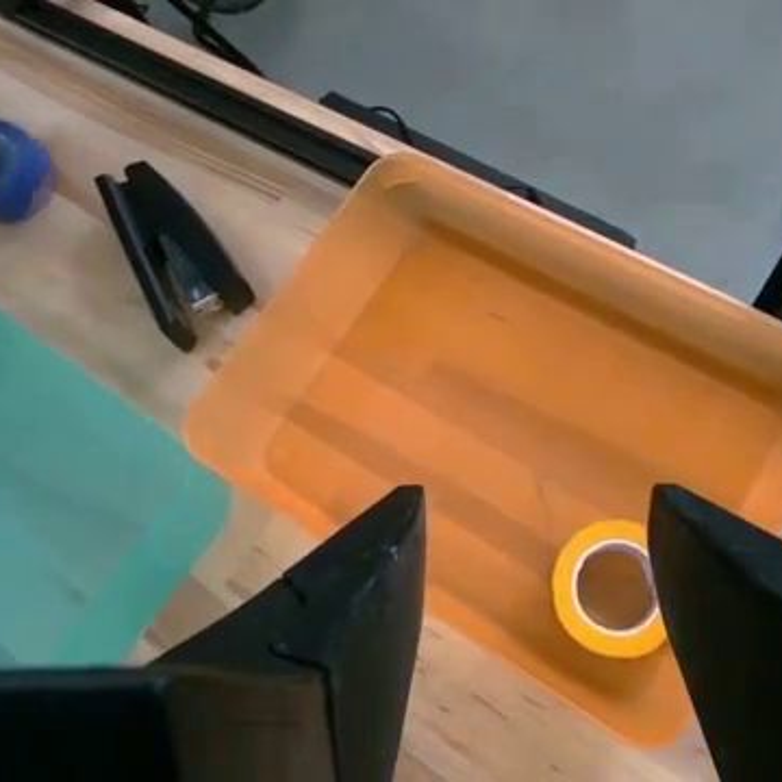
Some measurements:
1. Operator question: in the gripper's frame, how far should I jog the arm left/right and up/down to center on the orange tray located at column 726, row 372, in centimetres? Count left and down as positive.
-11.9, 6.5
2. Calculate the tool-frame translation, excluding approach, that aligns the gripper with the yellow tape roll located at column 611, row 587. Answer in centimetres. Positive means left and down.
-5.4, 15.5
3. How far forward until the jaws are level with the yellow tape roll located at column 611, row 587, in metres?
0.194
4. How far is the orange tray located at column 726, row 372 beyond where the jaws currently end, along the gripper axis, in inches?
10.0
